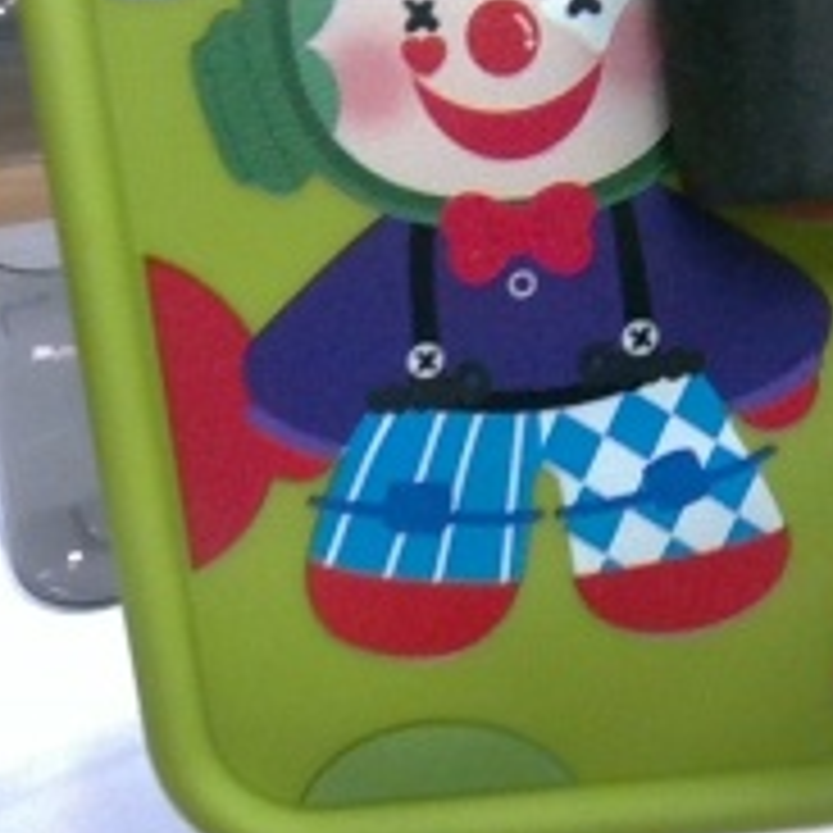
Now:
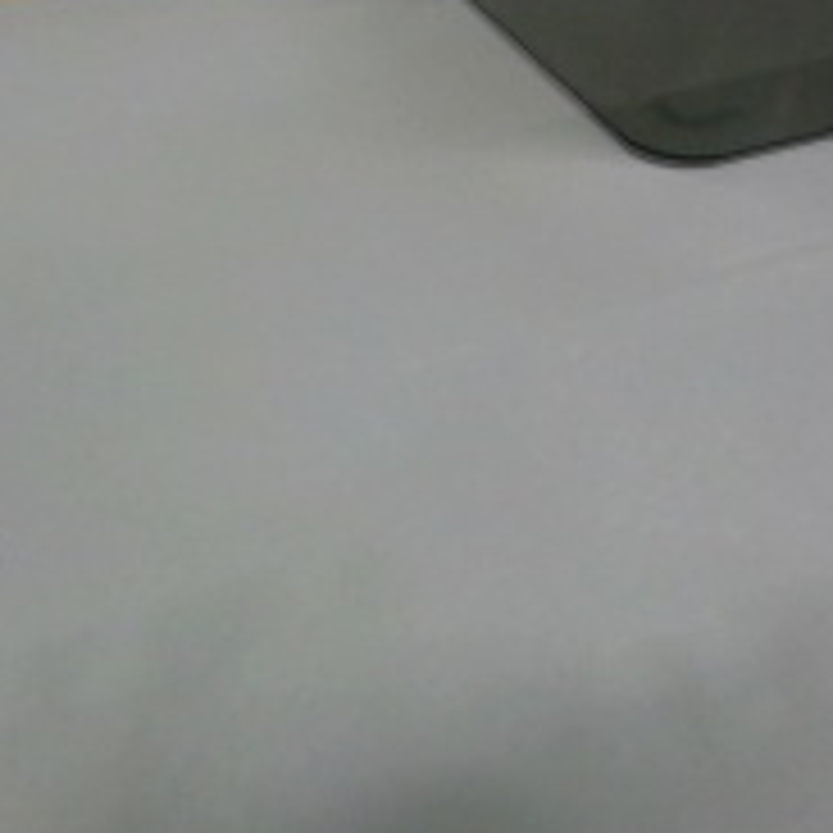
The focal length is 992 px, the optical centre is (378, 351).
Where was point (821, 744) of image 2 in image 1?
out of view
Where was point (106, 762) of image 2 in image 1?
out of view
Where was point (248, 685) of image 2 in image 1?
out of view
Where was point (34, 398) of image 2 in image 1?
out of view
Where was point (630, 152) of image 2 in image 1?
[34, 584]
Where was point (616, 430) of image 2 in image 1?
out of view
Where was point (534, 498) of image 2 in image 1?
out of view
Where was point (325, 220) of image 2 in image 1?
out of view
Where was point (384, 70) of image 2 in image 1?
out of view
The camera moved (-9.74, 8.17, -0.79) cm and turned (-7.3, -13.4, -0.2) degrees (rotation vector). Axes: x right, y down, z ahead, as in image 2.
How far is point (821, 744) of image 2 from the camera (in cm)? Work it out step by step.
Match in image 1: out of view, so can't triangulate
Depth: about 15.2 cm
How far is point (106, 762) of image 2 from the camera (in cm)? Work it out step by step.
Match in image 1: out of view, so can't triangulate
Depth: about 15.4 cm
